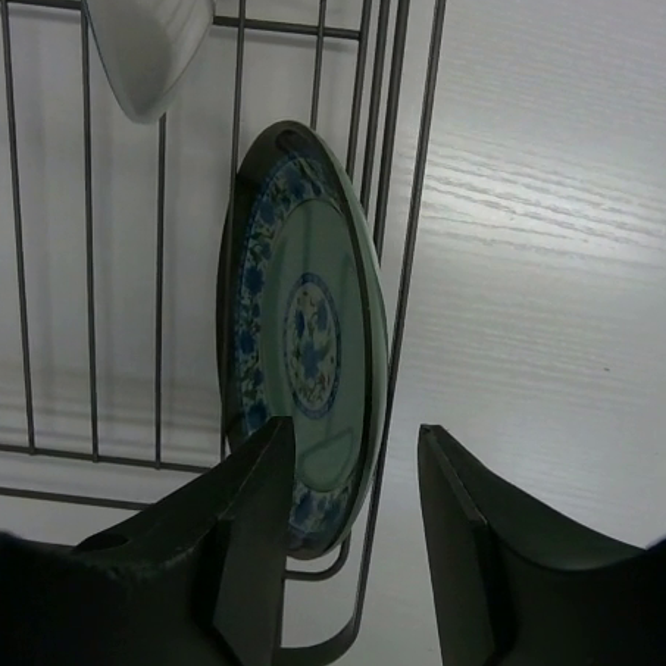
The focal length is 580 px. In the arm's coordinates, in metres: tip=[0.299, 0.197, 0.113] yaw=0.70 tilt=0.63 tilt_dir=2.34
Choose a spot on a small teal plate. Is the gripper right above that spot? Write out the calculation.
Small teal plate: pixel (309, 331)
Going straight down, the gripper lands at: (352, 429)
Error right in the image ≈ -0.018 m
Error up in the image ≈ 0.017 m
Image right, in the arm's axes = (cos(yaw), sin(yaw)) = (cos(0.70), sin(0.70)) = (0.765, 0.644)
Image up, in the arm's axes = (-sin(yaw), cos(yaw)) = (-0.644, 0.765)
Move = error right · image right + error up · image up = -0.018 · (0.765, 0.644) + 0.017 · (-0.644, 0.765) = (-0.025, 0.001) m
Goal = tip + move = (0.299, 0.197) + (-0.025, 0.001) = (0.274, 0.198) m
Distance to move = √((-0.025)² + 0.001²) = 0.025 m
Lined up (within 0.02 m)? 0.025 ≥ 0.02, so no
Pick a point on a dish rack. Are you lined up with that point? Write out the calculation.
Dish rack: pixel (30, 450)
Going straight down, the gripper lands at: (352, 429)
Error right in the image ≈ -0.166 m
Error up in the image ≈ -0.055 m
Image right, in the arm's axes = (cos(yaw), sin(yaw)) = (cos(0.70), sin(0.70)) = (0.765, 0.644)
Image up, in the arm's axes = (-sin(yaw), cos(yaw)) = (-0.644, 0.765)
Move = error right · image right + error up · image up = -0.166 · (0.765, 0.644) + (-0.055) · (-0.644, 0.765) = (-0.092, -0.149) m
Goal = tip + move = (0.299, 0.197) + (-0.092, -0.149) = (0.207, 0.048) m
Distance to move = √((-0.092)² + (-0.149)²) = 0.175 m
Lined up (within 0.02 m)? 0.175 ≥ 0.02, so no
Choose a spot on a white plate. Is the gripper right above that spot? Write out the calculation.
White plate: pixel (147, 43)
Going straight down, the gripper lands at: (352, 429)
Error right in the image ≈ -0.049 m
Error up in the image ≈ 0.095 m
Image right, in the arm's axes = (cos(yaw), sin(yaw)) = (cos(0.70), sin(0.70)) = (0.765, 0.644)
Image up, in the arm's axes = (-sin(yaw), cos(yaw)) = (-0.644, 0.765)
Move = error right · image right + error up · image up = -0.049 · (0.765, 0.644) + 0.095 · (-0.644, 0.765) = (-0.099, 0.041) m
Goal = tip + move = (0.299, 0.197) + (-0.099, 0.041) = (0.200, 0.238) m
Distance to move = √((-0.099)² + 0.041²) = 0.107 m
Lined up (within 0.02 m)? 0.107 ≥ 0.02, so no
